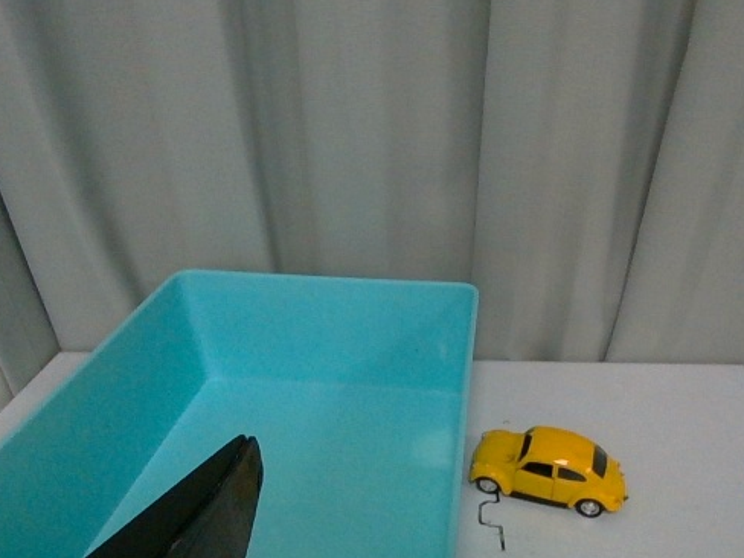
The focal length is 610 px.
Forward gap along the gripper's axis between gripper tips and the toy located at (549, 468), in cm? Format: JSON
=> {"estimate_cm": 21.7}
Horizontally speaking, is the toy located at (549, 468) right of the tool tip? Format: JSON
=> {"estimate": true}
